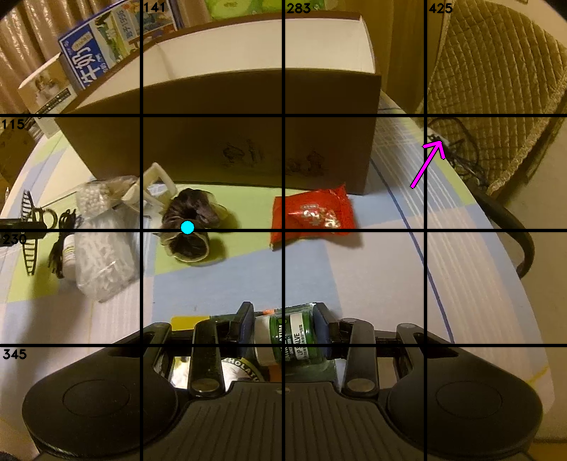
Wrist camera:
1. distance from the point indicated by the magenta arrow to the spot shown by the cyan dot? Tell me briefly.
Somewhere around 66.8 cm.
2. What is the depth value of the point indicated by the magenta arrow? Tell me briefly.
Looks like 56.9 cm.
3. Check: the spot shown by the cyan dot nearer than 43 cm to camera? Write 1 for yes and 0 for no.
1
